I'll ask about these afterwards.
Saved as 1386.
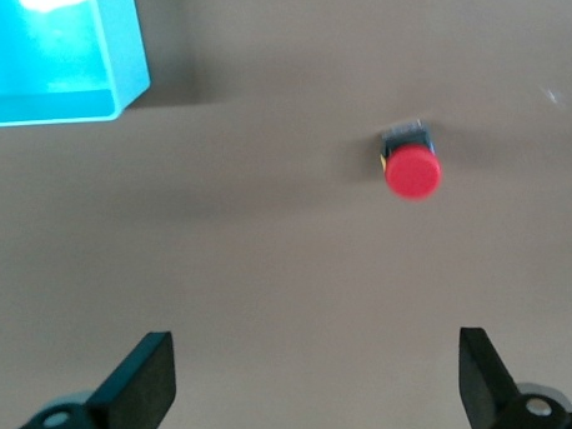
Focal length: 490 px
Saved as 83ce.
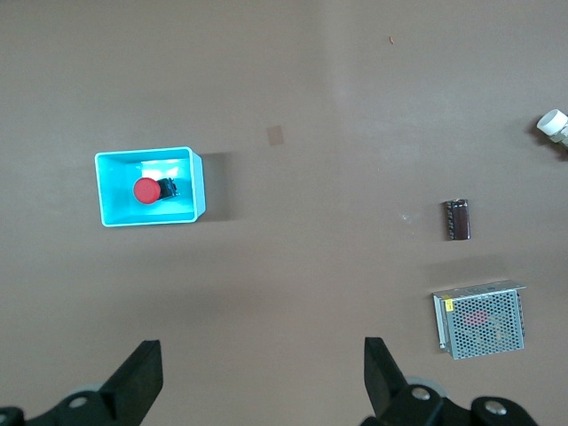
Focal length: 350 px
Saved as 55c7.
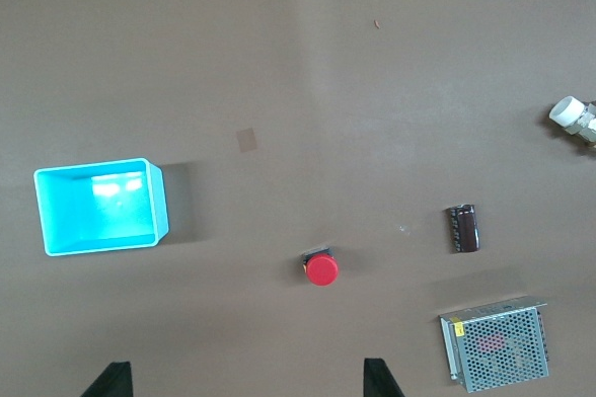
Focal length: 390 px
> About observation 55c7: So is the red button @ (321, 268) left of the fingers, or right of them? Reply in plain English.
Going by the photo, right.
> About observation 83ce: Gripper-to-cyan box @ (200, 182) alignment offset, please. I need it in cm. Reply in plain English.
12.6 centimetres to the left and 8.3 centimetres up in the gripper's own frame.
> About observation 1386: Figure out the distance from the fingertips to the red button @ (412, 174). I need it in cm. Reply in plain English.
Roughly 18.4 centimetres.
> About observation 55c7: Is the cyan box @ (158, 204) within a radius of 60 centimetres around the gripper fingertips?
Yes
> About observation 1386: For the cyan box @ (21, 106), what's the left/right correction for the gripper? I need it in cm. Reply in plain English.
23.8 centimetres to the left, approximately.
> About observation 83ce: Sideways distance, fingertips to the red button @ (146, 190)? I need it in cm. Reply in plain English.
19.0 centimetres to the left, roughly.
